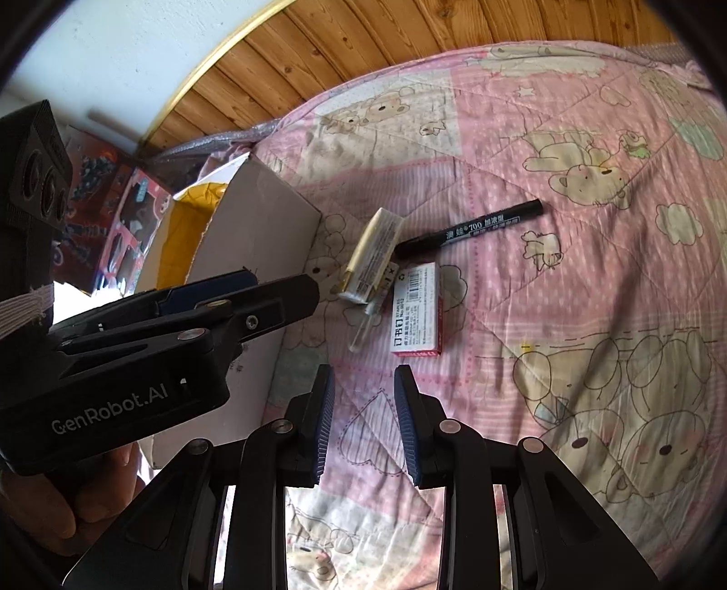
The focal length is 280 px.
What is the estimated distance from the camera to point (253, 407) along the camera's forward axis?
10.20 inches

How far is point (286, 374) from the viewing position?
27.3 cm

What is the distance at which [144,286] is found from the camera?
1.072 ft

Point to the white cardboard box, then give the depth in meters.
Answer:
(254,236), 0.243 meters

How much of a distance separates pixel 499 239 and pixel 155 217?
66.8 cm

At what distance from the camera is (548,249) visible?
0.180m

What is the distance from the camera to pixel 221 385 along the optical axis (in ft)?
0.198

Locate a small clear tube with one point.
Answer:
(361, 331)

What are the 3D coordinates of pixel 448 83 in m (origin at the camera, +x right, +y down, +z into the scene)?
(0.126, -0.310, 0.295)

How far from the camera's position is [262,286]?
0.103 metres

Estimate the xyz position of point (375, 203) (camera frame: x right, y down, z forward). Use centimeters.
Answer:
(1.6, -10.0, 27.6)

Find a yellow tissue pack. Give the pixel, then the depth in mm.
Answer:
[375,257], 211 mm

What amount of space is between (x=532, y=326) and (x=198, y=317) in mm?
198

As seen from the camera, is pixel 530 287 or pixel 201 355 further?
pixel 530 287

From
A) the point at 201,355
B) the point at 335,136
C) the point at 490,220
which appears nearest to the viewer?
the point at 201,355

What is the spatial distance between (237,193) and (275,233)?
0.059m

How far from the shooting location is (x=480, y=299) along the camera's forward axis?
19.9 centimetres

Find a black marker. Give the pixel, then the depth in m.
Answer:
[473,230], 0.211 m

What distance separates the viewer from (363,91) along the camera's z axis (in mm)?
369

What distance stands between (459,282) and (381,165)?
17.7cm
